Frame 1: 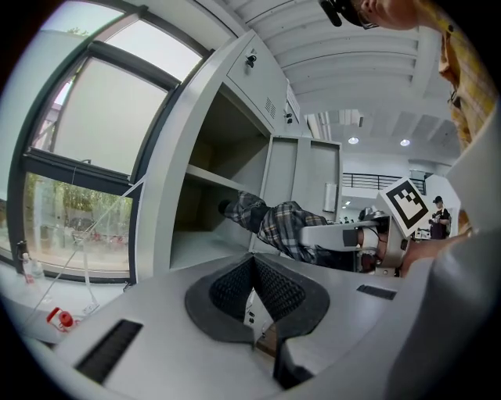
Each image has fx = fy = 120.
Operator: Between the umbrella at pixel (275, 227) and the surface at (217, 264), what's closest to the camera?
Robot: Of the umbrella at pixel (275, 227) and the surface at (217, 264), the camera is closer to the surface at (217, 264).
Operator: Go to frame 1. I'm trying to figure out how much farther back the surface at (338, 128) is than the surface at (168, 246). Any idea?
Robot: Behind the surface at (168, 246), at a greater camera distance, sits the surface at (338, 128), by 4.014 m.
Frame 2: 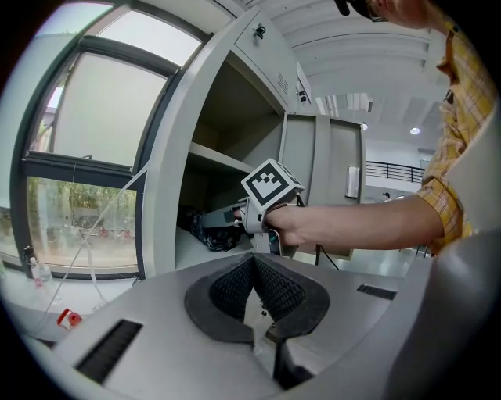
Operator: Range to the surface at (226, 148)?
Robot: In camera coordinates, the surface at (226, 148) has a depth of 0.540 m.
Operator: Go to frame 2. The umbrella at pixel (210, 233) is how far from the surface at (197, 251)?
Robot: As the crow flies, the surface at (197, 251) to the umbrella at pixel (210, 233) is 0.047 m.
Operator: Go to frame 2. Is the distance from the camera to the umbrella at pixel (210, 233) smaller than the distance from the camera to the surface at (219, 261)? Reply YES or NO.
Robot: NO
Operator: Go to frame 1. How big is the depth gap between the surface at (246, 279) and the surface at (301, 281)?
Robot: Subtracting the depth of the surface at (301, 281) from that of the surface at (246, 279) gives 0.031 m.
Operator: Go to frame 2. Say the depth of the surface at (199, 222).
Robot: The distance between the lens and the surface at (199, 222) is 0.260 m.
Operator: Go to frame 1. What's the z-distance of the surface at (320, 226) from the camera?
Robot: Looking through the camera, the surface at (320, 226) is about 0.136 m away.
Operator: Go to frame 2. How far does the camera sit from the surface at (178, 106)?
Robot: The surface at (178, 106) appears at a camera distance of 0.122 m.
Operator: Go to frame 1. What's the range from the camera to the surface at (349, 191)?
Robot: The camera sees the surface at (349, 191) at a depth of 5.038 m.
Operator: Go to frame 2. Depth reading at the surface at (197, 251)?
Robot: The distance between the lens and the surface at (197, 251) is 0.218 m.
